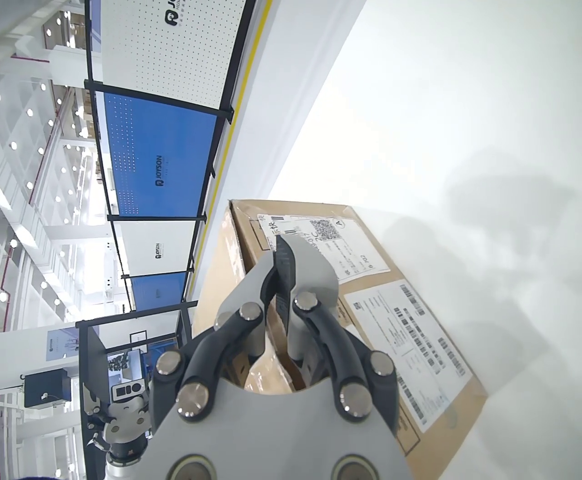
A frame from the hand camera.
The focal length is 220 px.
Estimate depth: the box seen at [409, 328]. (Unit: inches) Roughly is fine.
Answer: around 7 inches
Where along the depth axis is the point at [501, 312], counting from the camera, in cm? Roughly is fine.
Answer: around 17 centimeters
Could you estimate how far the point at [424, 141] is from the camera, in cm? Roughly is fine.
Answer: around 21 centimeters
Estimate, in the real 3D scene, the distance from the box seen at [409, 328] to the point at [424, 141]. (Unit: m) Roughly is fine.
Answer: around 0.17 meters
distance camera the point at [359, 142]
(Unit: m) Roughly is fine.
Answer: around 0.27 meters
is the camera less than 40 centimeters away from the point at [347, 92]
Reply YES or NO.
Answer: YES
